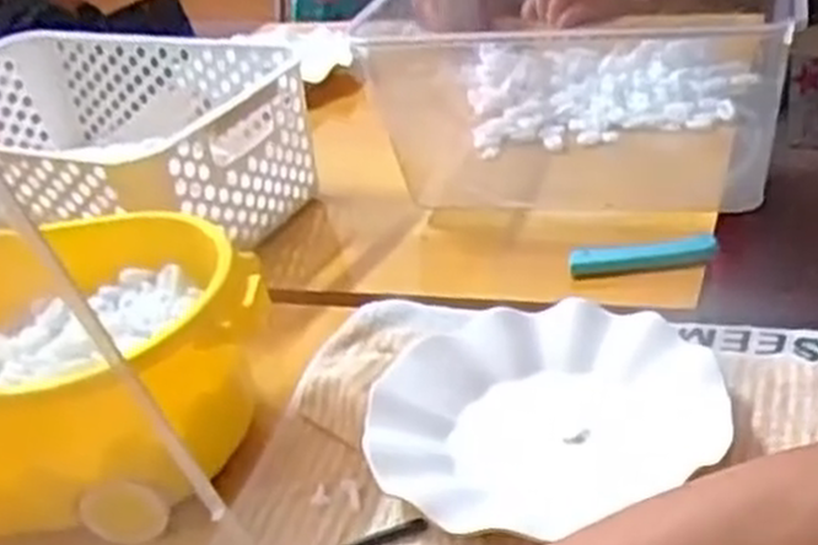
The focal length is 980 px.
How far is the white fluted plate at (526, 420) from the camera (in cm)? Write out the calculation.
Edges: (384, 492), (714, 352)
Actual span ≈ 19.0 cm
Apparent span = √((714 − 384)² + (492 − 352)²) = 358 px
Distance from the camera = focal length × actual span / apparent span = 980 × 19.0 / 358 = 52.0 cm
